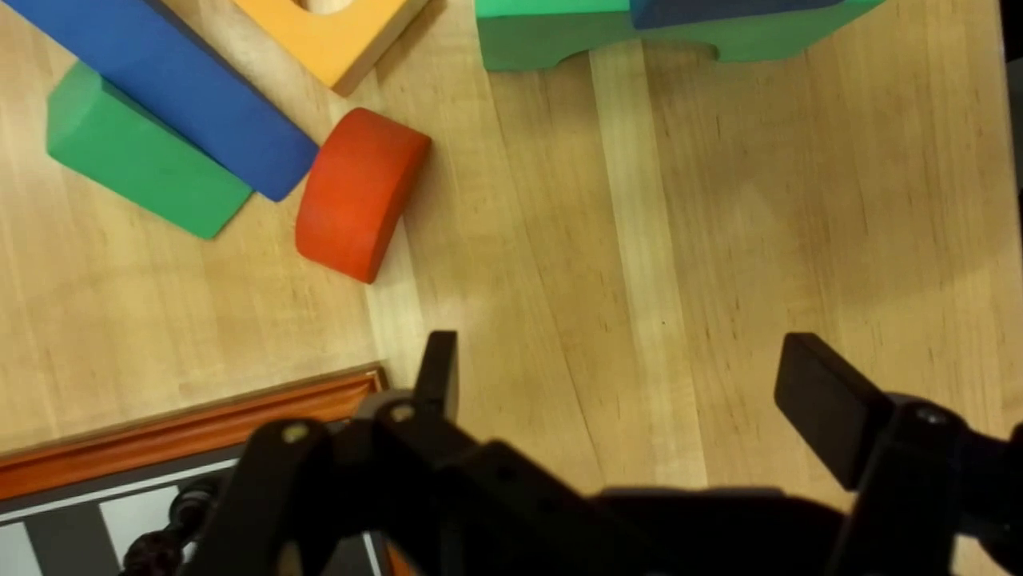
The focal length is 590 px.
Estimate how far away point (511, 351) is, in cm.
30.5
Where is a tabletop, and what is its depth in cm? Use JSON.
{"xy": [559, 280], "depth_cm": 30.1}
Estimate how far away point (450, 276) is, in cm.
30.1
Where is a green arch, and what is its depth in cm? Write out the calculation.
Location: (551, 40)
Endpoints: (479, 36), (829, 36)
Span in the image = 829 - 479 = 350 px
True span ≈ 14.9 cm
Depth = focal length * true span / span in the image = 590 * 14.9 / 350 = 25.1 cm
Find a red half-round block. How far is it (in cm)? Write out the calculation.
Location: (359, 193)
Endpoints: (324, 266), (389, 118)
Span in the image = sqrt((389 - 324)^2 + (266 - 118)^2) = 162 px
True span ≈ 7.6 cm
Depth = focal length * true span / span in the image = 590 * 7.6 / 162 = 27.7 cm
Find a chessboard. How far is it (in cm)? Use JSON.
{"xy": [184, 434], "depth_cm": 29.2}
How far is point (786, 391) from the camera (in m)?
0.156
